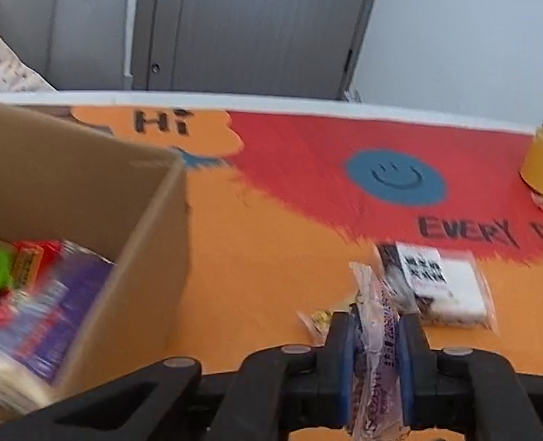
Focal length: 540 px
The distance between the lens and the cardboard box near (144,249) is 22 cm.
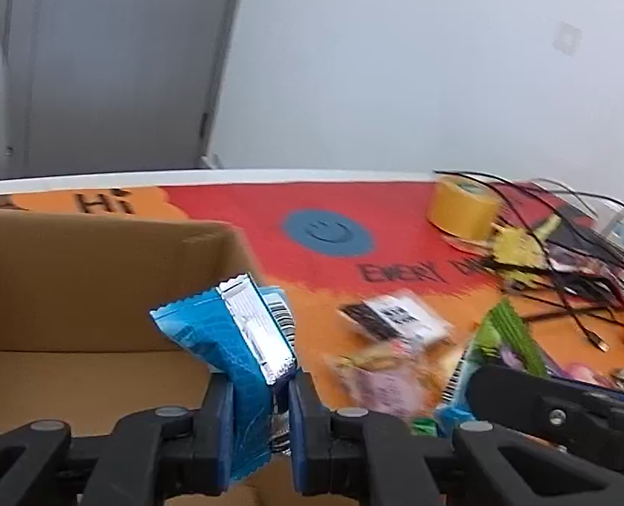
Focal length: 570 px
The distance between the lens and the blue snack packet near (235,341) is 14 cm.
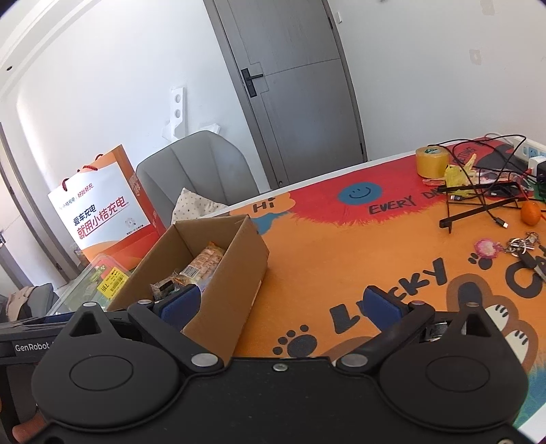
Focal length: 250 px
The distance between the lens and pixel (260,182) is 215 cm.
